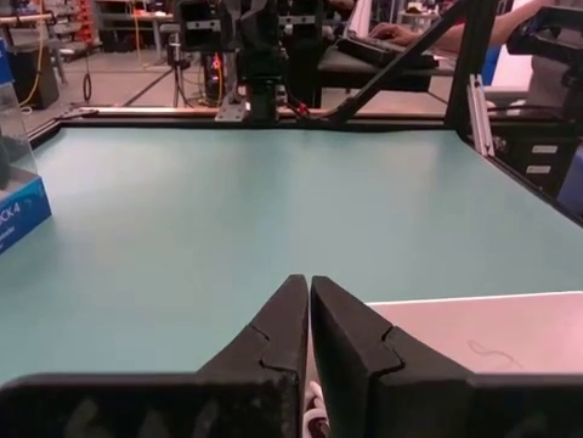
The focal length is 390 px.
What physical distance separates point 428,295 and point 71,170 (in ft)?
1.785

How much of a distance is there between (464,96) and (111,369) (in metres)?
0.812

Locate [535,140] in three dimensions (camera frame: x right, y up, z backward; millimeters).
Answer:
(482, 155, -795)

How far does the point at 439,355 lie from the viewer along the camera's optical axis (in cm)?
6.5

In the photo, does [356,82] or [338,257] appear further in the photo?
[356,82]

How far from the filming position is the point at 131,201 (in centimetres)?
52.0

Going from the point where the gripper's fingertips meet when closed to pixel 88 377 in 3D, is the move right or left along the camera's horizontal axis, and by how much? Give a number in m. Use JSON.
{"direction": "left", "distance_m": 0.023}

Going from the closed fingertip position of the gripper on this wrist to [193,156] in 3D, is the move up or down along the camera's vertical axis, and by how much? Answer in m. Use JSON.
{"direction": "up", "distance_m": 0.130}

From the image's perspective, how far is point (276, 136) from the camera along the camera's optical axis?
2.669 feet

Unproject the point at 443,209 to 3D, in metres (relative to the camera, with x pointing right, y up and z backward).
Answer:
(0.207, 0.012, -0.545)

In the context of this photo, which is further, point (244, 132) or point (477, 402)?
point (244, 132)

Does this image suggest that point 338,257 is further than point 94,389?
Yes

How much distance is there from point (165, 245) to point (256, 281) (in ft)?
0.398

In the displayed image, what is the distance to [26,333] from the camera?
310 mm

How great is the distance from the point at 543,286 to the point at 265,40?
436mm

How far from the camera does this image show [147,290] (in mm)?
366

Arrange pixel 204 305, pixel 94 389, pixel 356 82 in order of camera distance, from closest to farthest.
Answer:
pixel 94 389, pixel 204 305, pixel 356 82

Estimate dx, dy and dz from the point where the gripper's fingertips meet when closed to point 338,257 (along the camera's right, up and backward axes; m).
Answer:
(0.045, -0.021, -0.319)

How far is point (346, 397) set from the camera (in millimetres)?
73

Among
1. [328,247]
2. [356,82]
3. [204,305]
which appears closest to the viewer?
[204,305]

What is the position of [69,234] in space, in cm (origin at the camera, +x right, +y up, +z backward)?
(-25.5, -1.7, -43.9)

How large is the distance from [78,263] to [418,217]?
40.8cm

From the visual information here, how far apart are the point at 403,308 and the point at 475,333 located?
54 millimetres

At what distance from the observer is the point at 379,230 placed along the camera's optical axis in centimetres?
48.5

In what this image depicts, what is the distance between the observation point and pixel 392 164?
27.33 inches

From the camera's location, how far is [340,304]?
8.5cm

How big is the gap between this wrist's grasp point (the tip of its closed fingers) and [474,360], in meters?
0.210
